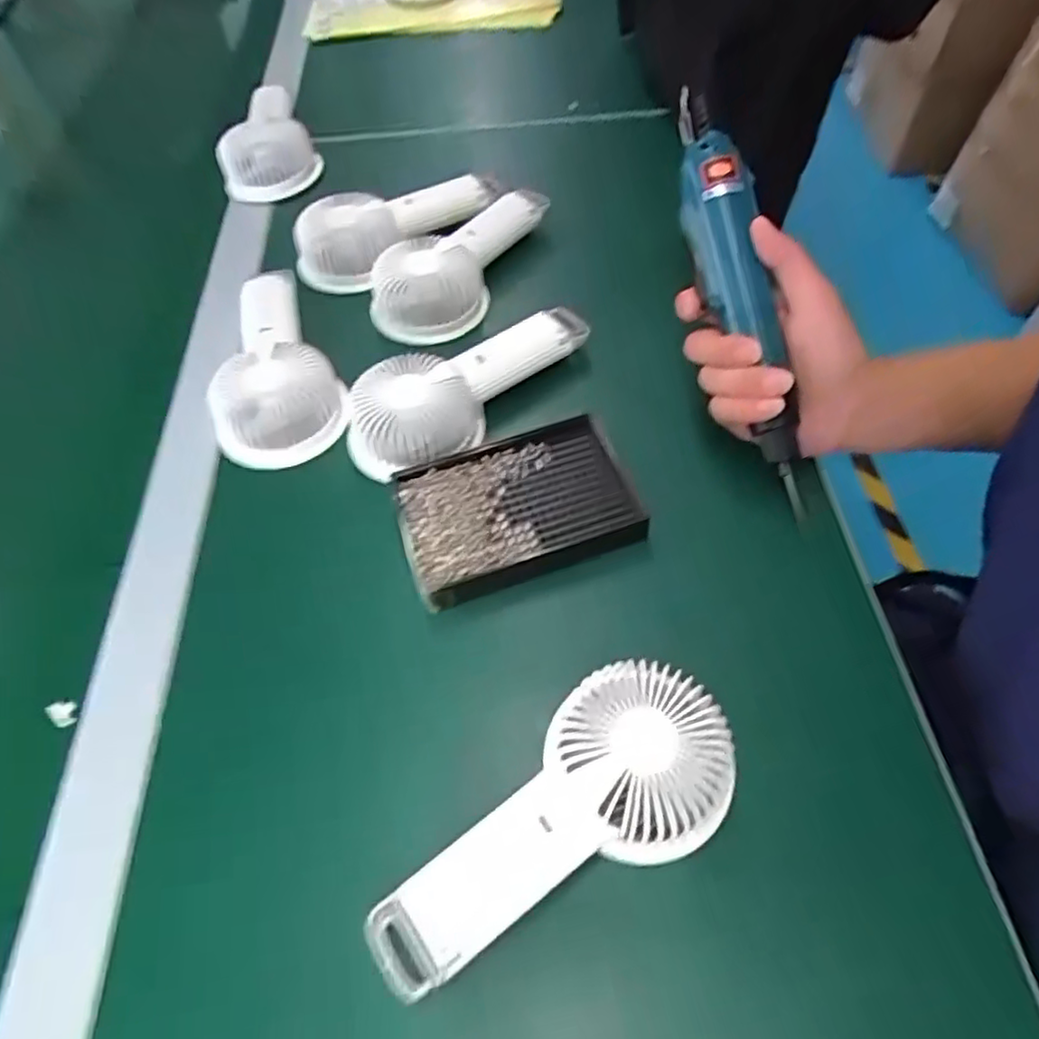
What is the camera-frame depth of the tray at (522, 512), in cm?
41.3
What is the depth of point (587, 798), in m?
0.279
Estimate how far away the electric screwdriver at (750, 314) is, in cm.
40.3
